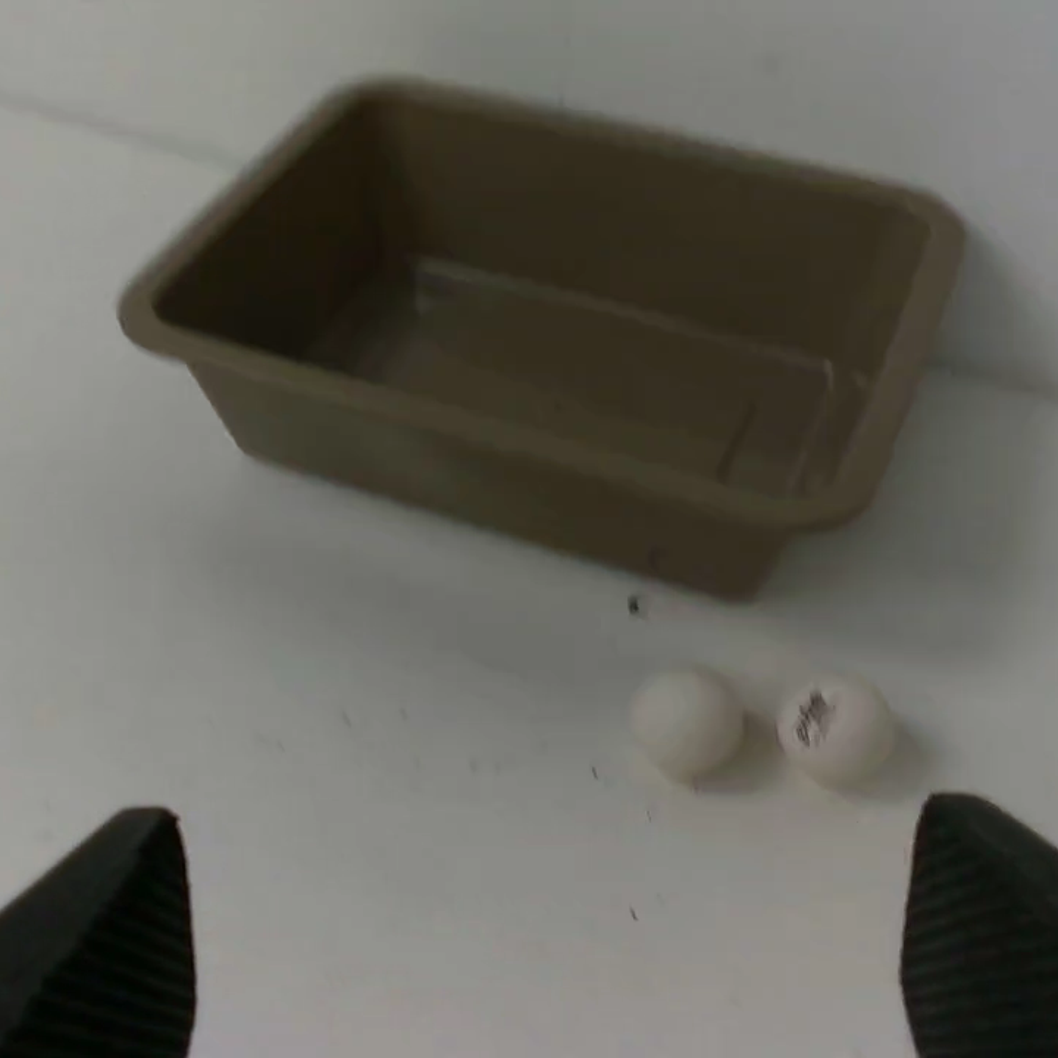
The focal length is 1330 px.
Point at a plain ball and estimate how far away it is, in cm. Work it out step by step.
Position in the image: (686, 714)
Endpoints: (661, 673), (713, 769)
Span in pixels = sqrt((713 - 661)^2 + (769 - 673)^2) = 109 px
True span: about 3.8 cm
Depth = focal length * true span / span in pixels = 1330 * 3.8 / 109 = 46.4 cm
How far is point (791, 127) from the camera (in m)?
0.60
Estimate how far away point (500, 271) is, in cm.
68.1
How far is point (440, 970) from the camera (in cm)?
44.3
